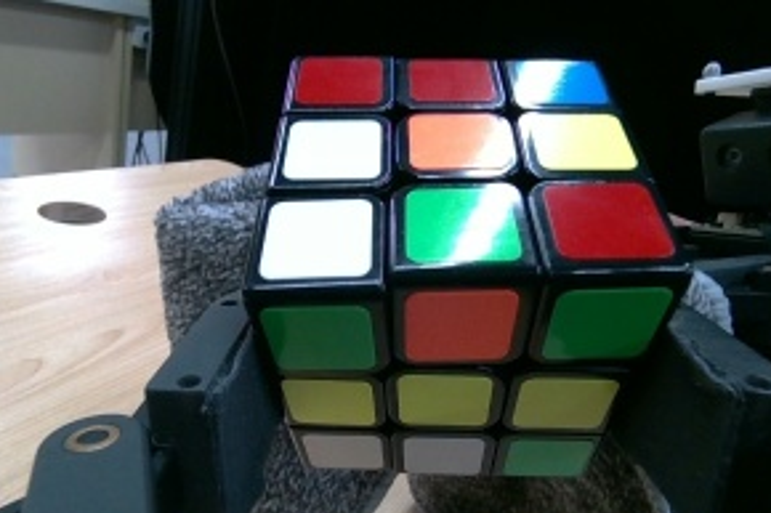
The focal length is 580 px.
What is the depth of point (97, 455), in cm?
6.7
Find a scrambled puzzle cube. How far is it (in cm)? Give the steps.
Pixel: (455, 253)
Opposite edges: (248, 263), (690, 269)
Size in the image = √((690 - 248)² + (269 - 263)²) = 442 px
Actual size ≈ 6.1 cm
Depth = focal length · actual size / size in the image = 580 · 6.1 / 442 = 8.0 cm
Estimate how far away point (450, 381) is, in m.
0.094
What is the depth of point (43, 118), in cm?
159.2
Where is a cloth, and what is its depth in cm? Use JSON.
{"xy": [208, 253], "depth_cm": 16.2}
